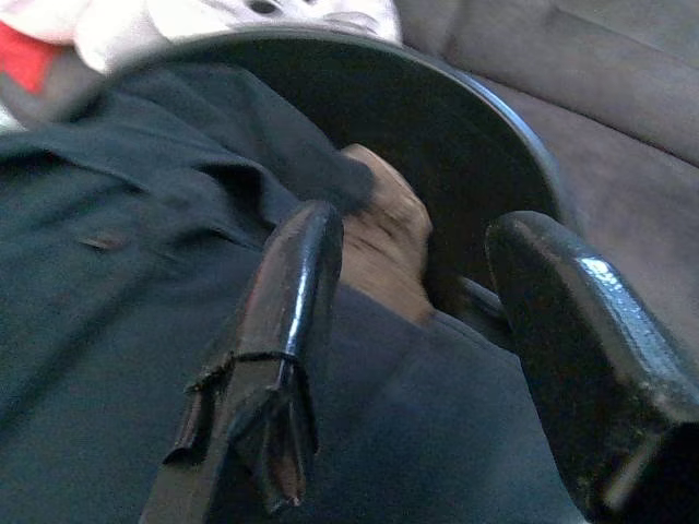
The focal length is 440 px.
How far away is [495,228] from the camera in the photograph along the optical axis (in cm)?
10.0

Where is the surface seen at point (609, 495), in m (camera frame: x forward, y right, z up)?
(0.061, 0.037, -0.033)

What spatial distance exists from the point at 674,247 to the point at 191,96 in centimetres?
65.2

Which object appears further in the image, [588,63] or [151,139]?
[588,63]

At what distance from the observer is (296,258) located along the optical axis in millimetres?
72

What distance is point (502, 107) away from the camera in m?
0.297

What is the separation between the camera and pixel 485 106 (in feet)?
0.997

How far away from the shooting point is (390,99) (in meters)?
0.344

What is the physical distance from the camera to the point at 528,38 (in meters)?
0.756

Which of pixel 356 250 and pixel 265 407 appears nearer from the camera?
pixel 265 407

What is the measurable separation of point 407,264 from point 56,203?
248 mm

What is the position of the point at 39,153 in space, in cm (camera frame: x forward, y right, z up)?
(16.4, -11.6, 3.9)

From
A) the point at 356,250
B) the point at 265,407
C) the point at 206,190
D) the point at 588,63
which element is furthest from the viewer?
the point at 588,63

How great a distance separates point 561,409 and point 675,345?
0.019m

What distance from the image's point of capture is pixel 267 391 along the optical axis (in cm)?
5.9

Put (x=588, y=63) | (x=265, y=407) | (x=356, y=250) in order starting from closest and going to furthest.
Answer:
(x=265, y=407), (x=356, y=250), (x=588, y=63)

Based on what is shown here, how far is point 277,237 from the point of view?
82 mm

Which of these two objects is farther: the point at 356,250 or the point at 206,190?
the point at 356,250

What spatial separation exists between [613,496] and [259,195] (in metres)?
0.161

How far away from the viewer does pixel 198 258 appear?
147 millimetres

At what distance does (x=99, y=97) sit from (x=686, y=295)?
0.676 m

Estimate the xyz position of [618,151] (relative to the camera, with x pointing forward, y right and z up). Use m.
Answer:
(0.716, 0.440, 0.172)
